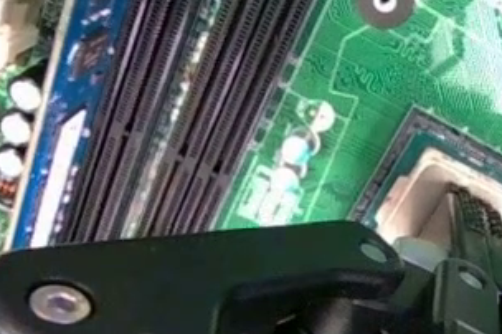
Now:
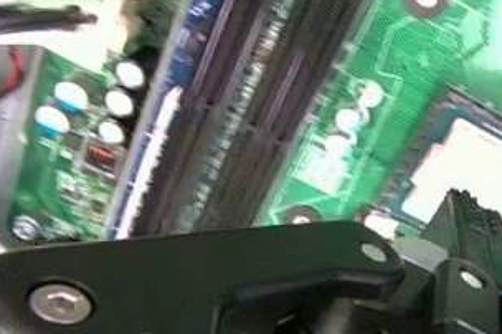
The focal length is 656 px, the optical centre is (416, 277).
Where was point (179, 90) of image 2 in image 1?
[83, 113]
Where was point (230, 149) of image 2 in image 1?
[157, 181]
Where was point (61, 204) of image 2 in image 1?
out of view
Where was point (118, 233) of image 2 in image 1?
hidden
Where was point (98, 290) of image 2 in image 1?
on the gripper
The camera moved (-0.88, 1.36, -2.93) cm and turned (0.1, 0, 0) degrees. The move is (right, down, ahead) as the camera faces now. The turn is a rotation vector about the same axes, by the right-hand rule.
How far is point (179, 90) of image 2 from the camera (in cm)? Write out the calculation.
Same point in image 1: (83, 113)
Lens distortion: small
Corrected for the turn = (83, 113) rotated by (-0.1, 0, 0) degrees = (83, 114)
Shift in x = 83 - 179 = -96 px
Pixels from centre = 83 - 416 = -333 px
Depth = (focal length · move right - pixels from centre · move ahead) / shift = (656 · (-0.88) - (-333) · (-2.93)) / (-96) = (-577.28 - 975.69) / (-96) = -1552.97 / (-96) = 16.2 cm
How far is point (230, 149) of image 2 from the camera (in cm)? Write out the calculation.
Same point in image 1: (157, 181)
Lens distortion: small
Corrected for the turn = (157, 181) rotated by (-0.1, 0, 0) degrees = (157, 182)
Shift in x = 157 - 230 = -73 px
Pixels from centre = 157 - 416 = -259 px
Depth = (focal length · move right - pixels from centre · move ahead) / shift = (656 · (-0.88) - (-259) · (-2.93)) / (-73) = (-577.28 - 758.87) / (-73) = -1336.15 / (-73) = 18.3 cm
